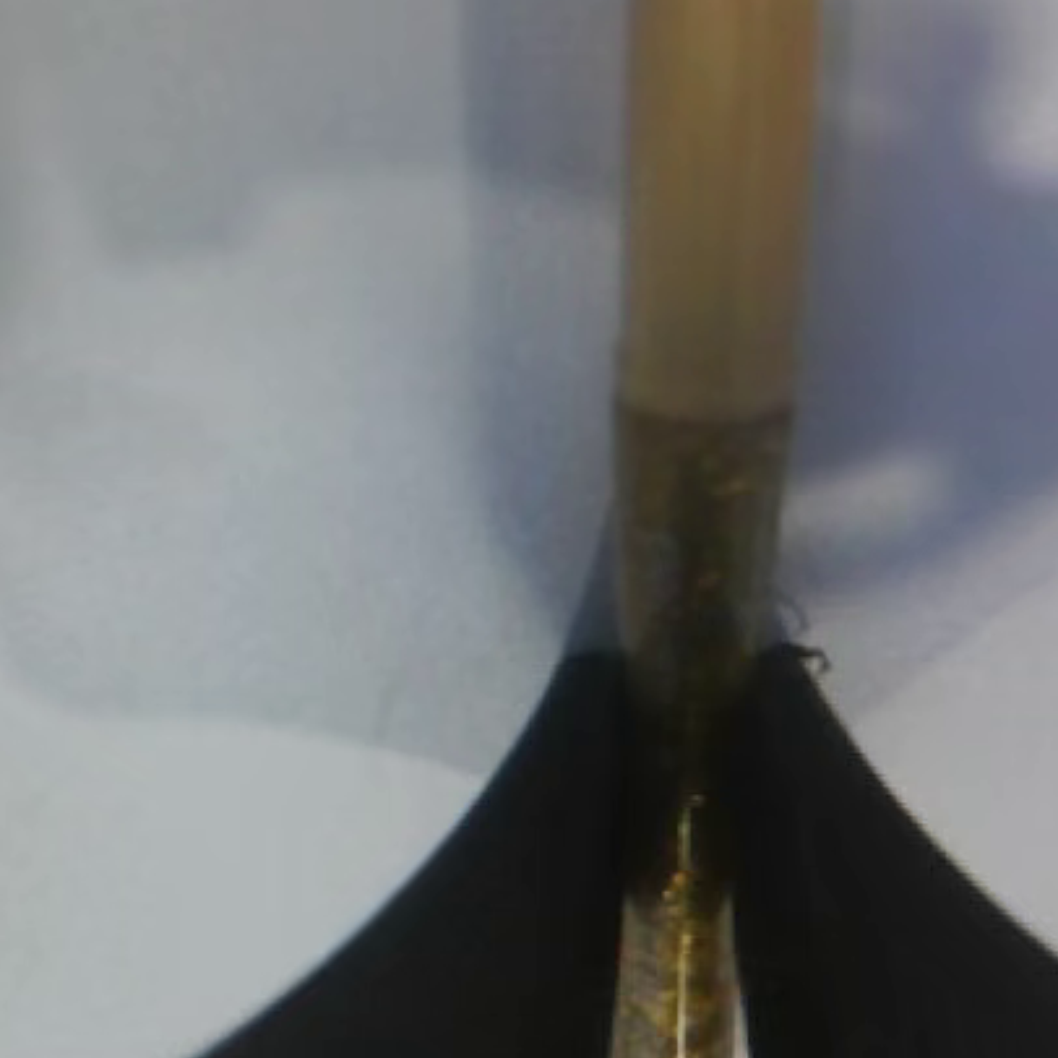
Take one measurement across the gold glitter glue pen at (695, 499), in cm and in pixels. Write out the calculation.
Physical size ≈ 1.3 cm
Endpoints: (619, 497), (778, 503)
Apparent size = √((778 - 619)² + (503 - 497)²) = 159 px
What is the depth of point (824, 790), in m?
0.092
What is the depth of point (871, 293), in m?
0.103
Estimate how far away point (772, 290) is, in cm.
9.7
